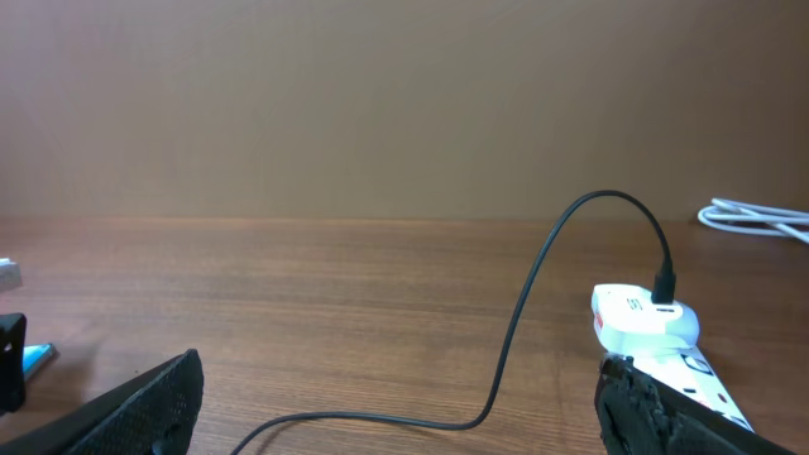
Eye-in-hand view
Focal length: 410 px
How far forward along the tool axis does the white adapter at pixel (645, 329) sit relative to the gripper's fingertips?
174 millimeters
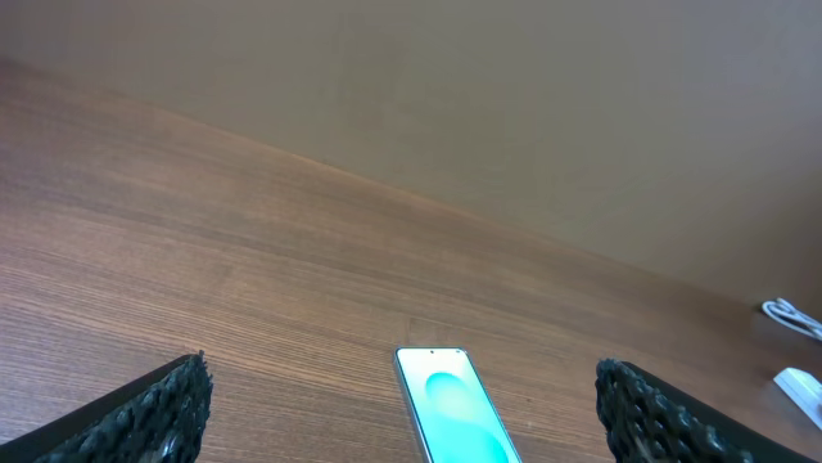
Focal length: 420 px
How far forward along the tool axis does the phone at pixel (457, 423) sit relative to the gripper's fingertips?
138 millimeters
